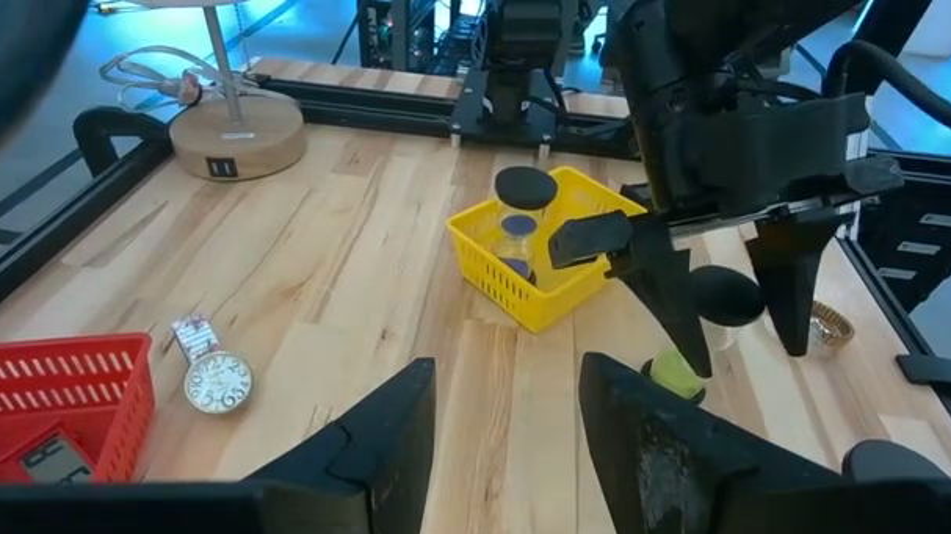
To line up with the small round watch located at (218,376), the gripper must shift left.
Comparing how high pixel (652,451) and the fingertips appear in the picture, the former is lower.
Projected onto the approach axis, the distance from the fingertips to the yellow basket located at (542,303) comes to 9.4 inches.
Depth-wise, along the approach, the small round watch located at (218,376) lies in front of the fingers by 7.5 inches.
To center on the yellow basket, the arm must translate right.
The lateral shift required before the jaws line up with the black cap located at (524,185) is 1.2 inches to the right.
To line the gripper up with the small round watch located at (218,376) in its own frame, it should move 6.8 inches to the left and 4.4 inches down.
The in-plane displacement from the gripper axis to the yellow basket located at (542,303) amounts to 1.7 inches to the right and 3.1 inches down.
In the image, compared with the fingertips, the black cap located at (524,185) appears higher.
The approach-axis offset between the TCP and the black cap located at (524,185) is 10.9 inches.
